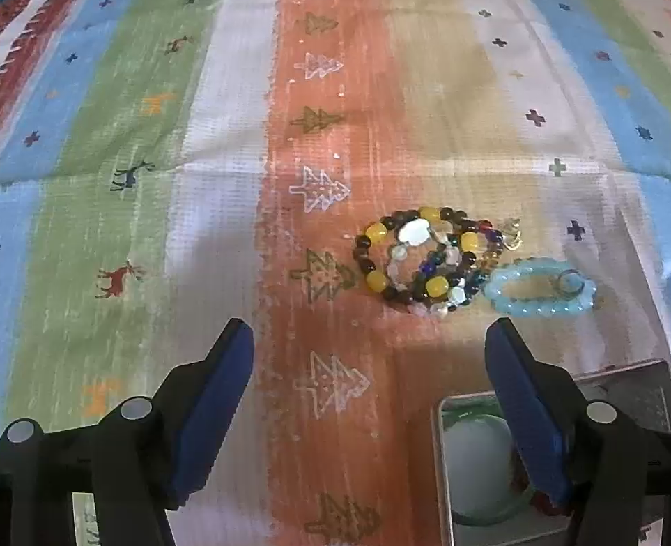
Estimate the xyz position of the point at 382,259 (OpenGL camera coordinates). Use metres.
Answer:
(0.031, 0.009, -0.281)

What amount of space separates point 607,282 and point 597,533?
279mm

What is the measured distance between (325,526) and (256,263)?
0.165 m

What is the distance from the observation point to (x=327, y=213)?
292mm

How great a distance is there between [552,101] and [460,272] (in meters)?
0.214

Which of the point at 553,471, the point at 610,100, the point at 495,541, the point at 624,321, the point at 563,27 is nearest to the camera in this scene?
the point at 553,471

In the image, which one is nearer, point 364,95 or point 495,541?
point 495,541

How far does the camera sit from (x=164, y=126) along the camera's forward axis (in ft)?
1.031

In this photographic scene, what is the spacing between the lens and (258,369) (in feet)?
0.793

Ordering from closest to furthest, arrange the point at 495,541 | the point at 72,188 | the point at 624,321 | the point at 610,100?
1. the point at 495,541
2. the point at 624,321
3. the point at 72,188
4. the point at 610,100

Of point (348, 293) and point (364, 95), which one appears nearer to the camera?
point (348, 293)

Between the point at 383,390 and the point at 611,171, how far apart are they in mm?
271

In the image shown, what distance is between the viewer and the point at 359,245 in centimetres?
28.3

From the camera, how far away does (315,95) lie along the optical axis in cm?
33.6

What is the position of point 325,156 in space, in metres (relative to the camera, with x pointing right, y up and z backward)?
(-0.008, 0.086, -0.311)

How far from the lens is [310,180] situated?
0.992 feet

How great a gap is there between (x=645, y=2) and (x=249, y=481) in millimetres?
848

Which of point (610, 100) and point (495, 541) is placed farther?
point (610, 100)

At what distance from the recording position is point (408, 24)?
38.3cm

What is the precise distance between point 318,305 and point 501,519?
173 mm

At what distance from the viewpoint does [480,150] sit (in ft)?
1.035

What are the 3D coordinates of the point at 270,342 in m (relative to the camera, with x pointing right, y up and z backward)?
(-0.039, -0.041, -0.250)

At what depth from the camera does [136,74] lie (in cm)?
34.1
